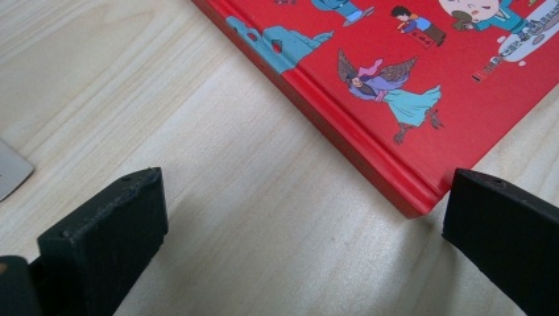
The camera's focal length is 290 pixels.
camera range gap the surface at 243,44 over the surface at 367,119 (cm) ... 2.9
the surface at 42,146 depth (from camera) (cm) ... 10.8
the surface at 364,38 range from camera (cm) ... 10.3
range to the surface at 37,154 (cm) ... 10.7
